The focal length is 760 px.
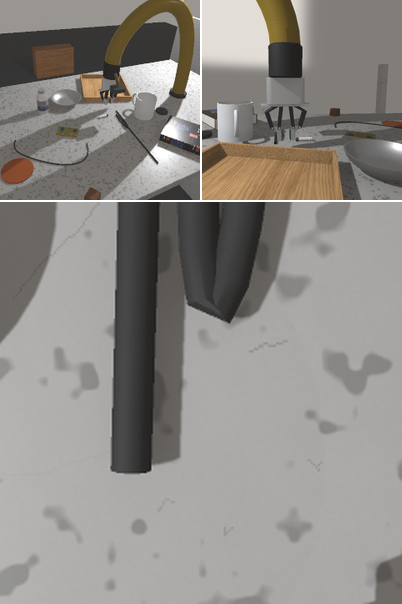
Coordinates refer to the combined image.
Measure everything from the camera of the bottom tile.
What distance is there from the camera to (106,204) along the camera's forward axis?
12.4 centimetres

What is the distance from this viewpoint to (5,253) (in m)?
0.126

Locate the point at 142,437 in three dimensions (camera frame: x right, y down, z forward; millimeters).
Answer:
(-9, 5, 121)

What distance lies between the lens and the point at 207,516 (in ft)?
0.418

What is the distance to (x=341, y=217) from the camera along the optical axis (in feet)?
0.397

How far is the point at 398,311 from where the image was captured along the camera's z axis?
121mm

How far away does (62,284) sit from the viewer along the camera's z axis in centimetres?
12.6

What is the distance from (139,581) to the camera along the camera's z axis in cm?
12.9

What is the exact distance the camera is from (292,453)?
125mm

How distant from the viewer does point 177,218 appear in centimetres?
12.3
